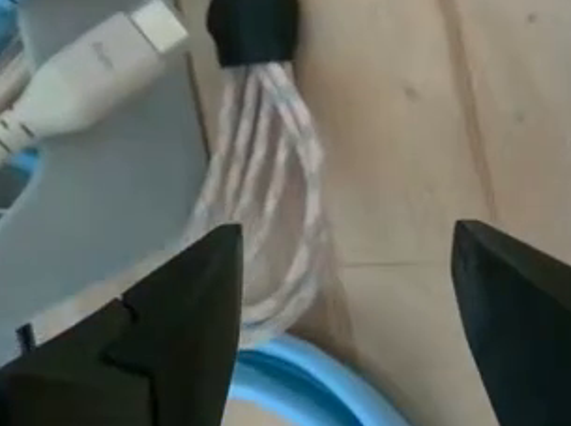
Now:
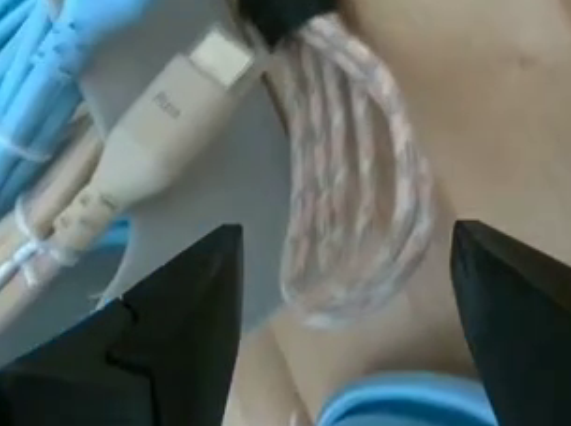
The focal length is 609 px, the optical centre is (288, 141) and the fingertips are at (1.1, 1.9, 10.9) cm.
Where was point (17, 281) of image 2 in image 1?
out of view
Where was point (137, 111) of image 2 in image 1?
[71, 53]
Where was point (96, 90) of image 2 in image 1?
[32, 23]
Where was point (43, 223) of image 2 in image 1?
out of view
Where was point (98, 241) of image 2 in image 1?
[7, 162]
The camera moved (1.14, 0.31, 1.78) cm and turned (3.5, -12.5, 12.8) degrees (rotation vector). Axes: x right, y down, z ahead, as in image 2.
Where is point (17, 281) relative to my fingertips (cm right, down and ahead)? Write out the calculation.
Same point in image 1: out of view, so can't triangulate
Estimated depth ≈ 12.8 cm
Right of the camera = (x - centre x) · depth / focal length = (17 - 288) · 12.8 / 609 = -5.7 cm
Down from the camera = (y - centre y) · depth / focal length = (281 - 141) · 12.8 / 609 = 2.9 cm
From the fingertips = (right, down, depth) - fingertips = (-5.7, 2.9, 12.8) - (1.1, 1.9, 10.9) = (-6.8, 1.0, 1.9) cm
Between the fingers? no
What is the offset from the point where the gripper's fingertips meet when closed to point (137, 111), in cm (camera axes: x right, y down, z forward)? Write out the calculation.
Same point in image 1: (71, 53)
Lens distortion: small
Without the rotation = (71, 53) rotated by (-3.5, 12.5, -12.8) degrees = (203, 127)
Disparity in x = 203 - 137 = 66 px
Pixels from centre = 203 - 288 = -85 px
Depth = (focal length · move right - pixels from centre · move ahead) / disparity = (609 · 1.14 - (-85) · 1.78) / 66 = (694.26 - (-151.3)) / 66 = 845.56 / 66 = 12.8 cm
Right of the camera = (x - centre x) · depth / focal length = (137 - 288) · 12.8 / 609 = -3.2 cm
Down from the camera = (y - centre y) · depth / focal length = (111 - 141) · 12.8 / 609 = -0.6 cm
From the fingertips = (right, down, depth) - fingertips = (-3.2, -0.6, 12.8) - (1.1, 1.9, 10.9) = (-4.3, -2.5, 1.9) cm
Between the fingers? no
